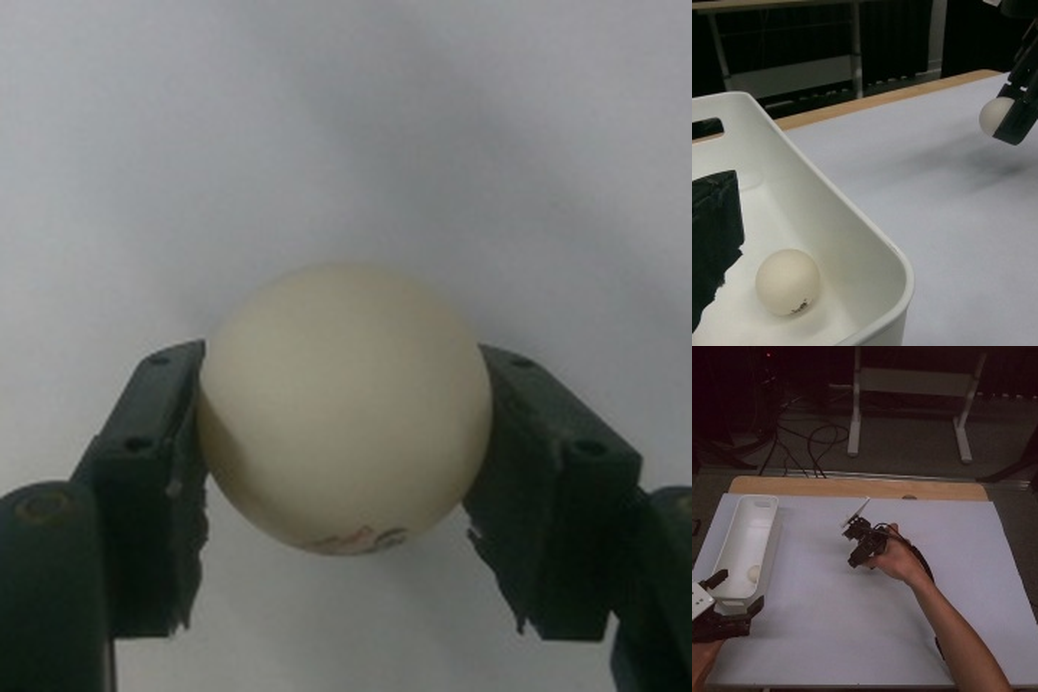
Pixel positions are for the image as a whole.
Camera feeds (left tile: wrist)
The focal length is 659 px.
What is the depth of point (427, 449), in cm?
8.1
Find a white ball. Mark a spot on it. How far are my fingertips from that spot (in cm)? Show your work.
Where the fingertips would meet: at (319, 400), depth ≈ 11.2 cm
White ball: at (346, 409), depth ≈ 8.0 cm
Ahead = object depth − fingertip depth = 8.0 − 11.2 = -3.2 cm
Right of the fingertips ≈ 0.1 cm
Down from the fingertips ≈ -0.1 cm
Total distance = √(ahead² + right² + down²) = √((-3.2)² + 0.1² + (-0.1)²) = 3.2 cm
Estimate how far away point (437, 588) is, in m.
0.159
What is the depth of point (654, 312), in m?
0.159
